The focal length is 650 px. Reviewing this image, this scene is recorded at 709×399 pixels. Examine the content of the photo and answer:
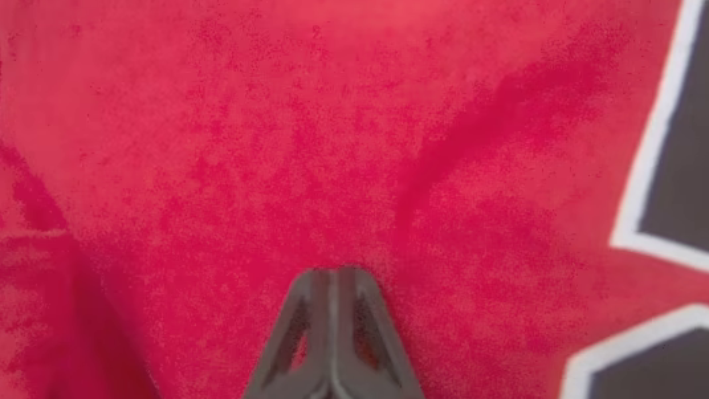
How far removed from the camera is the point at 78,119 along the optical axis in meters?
0.139

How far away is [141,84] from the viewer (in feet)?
0.450

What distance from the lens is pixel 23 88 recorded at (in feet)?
0.474

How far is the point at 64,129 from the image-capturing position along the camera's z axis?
140 mm

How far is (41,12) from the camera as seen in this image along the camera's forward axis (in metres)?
0.146

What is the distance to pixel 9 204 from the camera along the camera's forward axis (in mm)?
141

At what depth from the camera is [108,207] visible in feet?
0.437
